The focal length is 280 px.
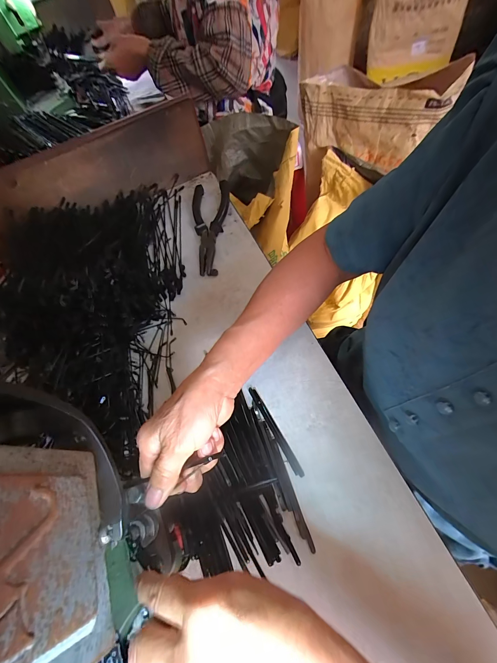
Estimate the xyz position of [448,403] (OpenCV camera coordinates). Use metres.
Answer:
(0.144, 0.052, 0.199)

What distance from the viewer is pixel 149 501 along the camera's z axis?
219 mm

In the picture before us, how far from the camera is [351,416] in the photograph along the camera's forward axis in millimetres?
291

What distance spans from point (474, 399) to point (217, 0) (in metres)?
0.750

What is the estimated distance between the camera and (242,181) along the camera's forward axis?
0.716 m

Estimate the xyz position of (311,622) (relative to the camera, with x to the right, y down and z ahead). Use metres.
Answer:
(0.035, 0.164, 0.156)

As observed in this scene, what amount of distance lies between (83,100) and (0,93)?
16.8cm

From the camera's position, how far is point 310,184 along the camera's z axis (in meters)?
0.911

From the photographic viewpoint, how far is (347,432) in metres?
0.285

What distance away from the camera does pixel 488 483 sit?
17.7cm

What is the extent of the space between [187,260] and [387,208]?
0.914 feet

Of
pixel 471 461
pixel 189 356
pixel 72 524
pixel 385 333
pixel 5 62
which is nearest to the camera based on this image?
pixel 72 524

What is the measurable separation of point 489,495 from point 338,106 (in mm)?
917

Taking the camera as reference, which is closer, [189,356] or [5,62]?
[189,356]

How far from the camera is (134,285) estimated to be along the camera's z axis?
374 millimetres

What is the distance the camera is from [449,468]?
201mm

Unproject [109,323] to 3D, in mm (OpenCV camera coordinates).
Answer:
(-171, -10, 342)

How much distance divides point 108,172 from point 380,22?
140.9 cm

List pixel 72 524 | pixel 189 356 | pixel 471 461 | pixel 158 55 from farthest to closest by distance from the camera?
pixel 158 55 > pixel 189 356 > pixel 471 461 > pixel 72 524

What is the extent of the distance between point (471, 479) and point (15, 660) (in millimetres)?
244

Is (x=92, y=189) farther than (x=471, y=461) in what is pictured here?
Yes

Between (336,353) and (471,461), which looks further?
(336,353)

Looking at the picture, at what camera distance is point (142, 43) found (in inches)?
22.40
